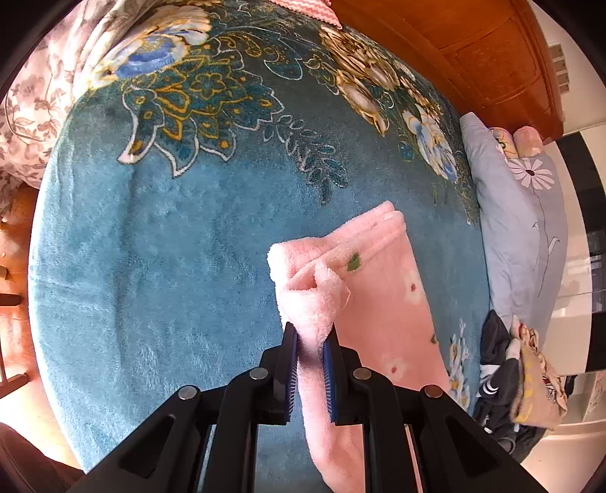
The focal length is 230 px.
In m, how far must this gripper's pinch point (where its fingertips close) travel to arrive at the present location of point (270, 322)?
0.038

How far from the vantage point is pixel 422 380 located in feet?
0.636

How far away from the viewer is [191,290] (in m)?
0.134

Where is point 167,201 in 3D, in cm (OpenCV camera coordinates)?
(-9.3, -4.3, 13.1)

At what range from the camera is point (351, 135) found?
243 mm

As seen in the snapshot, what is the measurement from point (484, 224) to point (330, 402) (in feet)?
1.948

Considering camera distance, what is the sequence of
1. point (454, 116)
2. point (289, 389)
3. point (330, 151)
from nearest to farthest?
point (289, 389) → point (330, 151) → point (454, 116)

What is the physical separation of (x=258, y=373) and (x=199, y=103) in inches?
7.95

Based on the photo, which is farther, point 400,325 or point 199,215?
point 400,325

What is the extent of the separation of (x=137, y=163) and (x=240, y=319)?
134 millimetres

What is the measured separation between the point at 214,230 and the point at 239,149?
0.071m

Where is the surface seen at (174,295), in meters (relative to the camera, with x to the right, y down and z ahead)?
(-0.083, 0.018, 0.127)

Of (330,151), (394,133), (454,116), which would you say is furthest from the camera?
(454,116)

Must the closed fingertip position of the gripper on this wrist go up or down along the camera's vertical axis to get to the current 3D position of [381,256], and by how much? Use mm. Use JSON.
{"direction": "up", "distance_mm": 42}

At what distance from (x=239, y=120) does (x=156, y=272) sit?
141 millimetres

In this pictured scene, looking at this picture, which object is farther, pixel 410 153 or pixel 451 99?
pixel 451 99

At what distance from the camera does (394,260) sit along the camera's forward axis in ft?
0.574

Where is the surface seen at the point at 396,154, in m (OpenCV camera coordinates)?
(0.130, -0.161, 0.291)

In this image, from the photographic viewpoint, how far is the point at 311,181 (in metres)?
0.197

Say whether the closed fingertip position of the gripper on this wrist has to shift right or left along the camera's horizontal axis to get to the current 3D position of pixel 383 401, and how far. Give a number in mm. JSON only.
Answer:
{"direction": "right", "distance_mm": 24}

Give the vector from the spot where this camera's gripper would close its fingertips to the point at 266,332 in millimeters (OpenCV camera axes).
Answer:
(-28, 11, 26)

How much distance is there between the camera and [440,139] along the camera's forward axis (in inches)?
16.41

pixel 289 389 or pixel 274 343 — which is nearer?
pixel 289 389

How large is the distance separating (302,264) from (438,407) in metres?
0.102

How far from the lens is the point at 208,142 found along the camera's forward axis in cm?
14.8

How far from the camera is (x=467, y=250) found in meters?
0.375

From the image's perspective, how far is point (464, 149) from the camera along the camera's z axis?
512 millimetres
